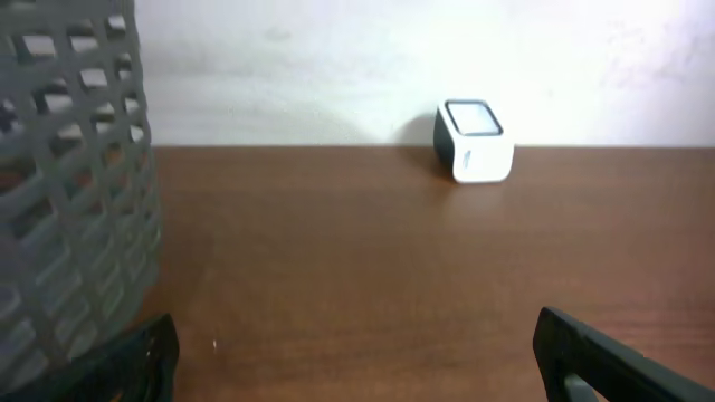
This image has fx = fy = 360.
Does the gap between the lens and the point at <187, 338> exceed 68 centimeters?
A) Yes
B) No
B
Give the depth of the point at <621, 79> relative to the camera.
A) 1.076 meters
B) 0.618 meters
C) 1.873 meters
B
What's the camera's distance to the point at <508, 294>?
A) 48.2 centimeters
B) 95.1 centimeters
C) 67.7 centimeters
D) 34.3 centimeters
D
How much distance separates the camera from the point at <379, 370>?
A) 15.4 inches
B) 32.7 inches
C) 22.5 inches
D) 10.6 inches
D
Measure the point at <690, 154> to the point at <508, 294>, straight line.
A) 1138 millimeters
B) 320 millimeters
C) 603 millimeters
C
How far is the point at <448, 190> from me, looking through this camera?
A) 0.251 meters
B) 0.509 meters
B
